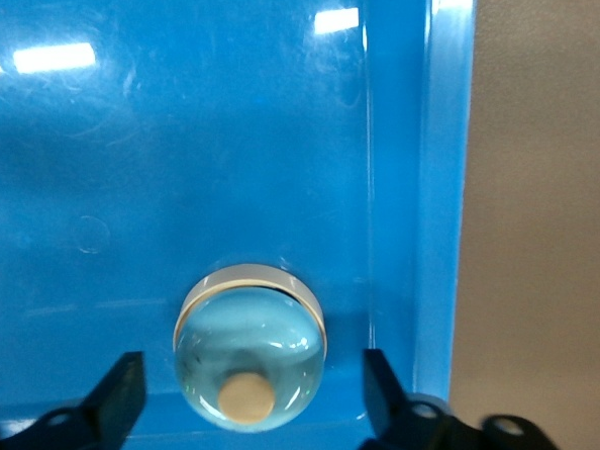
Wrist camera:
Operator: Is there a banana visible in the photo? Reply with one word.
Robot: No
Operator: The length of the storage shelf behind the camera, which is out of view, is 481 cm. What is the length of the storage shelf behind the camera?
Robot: The storage shelf is 481 cm long.
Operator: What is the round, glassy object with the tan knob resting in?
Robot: It is resting in a blue tray.
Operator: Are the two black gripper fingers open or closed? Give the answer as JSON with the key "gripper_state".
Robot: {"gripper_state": "open"}
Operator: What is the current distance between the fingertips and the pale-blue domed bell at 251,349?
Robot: About 3.0 cm straight-line.
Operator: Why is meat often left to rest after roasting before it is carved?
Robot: Resting lets the juices settle back through the meat so that fewer run out when it is cut.
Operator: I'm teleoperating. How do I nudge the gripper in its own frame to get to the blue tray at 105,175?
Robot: The fingertips need to go 5.6 cm left, 7.7 cm up and 0.4 cm back.
